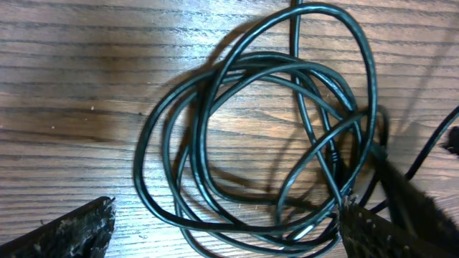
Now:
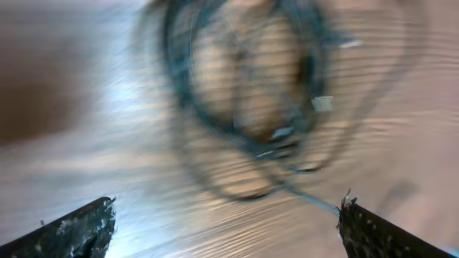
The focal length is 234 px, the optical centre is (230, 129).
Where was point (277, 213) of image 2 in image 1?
hidden
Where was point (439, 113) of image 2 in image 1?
out of view
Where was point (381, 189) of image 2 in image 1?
out of view
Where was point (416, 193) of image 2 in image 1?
out of view
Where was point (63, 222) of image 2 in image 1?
on the gripper
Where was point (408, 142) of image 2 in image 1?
out of view
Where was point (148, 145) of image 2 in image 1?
[244, 108]
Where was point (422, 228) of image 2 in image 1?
out of view
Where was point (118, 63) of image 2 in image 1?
[232, 13]
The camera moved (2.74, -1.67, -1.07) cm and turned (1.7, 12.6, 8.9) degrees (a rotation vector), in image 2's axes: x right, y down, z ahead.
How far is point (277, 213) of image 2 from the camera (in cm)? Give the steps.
Match in image 1: hidden, so can't triangulate
Depth by eye ≈ 22.4 cm
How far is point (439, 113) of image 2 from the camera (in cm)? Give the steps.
Match in image 1: out of view, so can't triangulate
Depth by eye ≈ 40.5 cm
